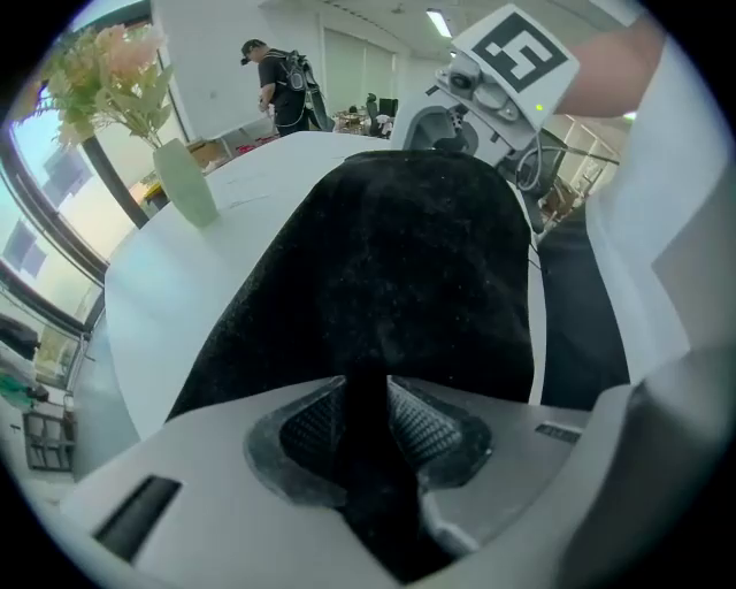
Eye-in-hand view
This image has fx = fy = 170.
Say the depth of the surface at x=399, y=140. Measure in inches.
Its depth is about 5.6 inches.
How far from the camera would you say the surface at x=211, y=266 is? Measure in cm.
Roughly 15.5 centimeters from the viewpoint.
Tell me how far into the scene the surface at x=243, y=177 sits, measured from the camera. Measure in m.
0.267 meters.
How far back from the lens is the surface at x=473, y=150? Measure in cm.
Around 11.7 centimeters.
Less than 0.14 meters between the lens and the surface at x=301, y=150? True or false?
False.
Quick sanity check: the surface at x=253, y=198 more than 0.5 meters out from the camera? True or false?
False.
